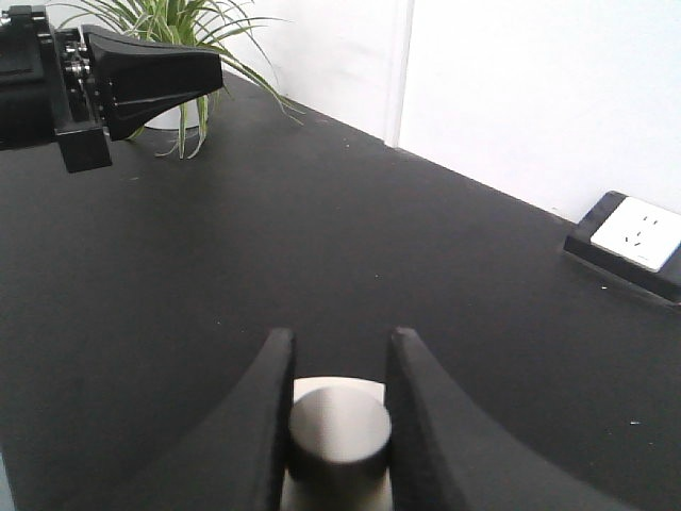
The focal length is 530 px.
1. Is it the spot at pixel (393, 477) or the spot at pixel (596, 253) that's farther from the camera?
The spot at pixel (596, 253)
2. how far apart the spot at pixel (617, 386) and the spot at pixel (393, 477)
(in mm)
Approximately 472 millimeters
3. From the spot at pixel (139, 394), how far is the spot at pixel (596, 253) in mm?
Approximately 557 millimeters
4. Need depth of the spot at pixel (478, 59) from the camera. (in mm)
Approximately 844 millimeters
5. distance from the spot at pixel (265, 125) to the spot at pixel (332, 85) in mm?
Approximately 178 millimeters
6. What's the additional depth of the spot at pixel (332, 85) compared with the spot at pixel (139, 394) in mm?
Approximately 713 millimeters
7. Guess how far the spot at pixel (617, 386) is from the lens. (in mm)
Approximately 489 millimeters
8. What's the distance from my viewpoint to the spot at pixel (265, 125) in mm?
Approximately 1124 millimeters
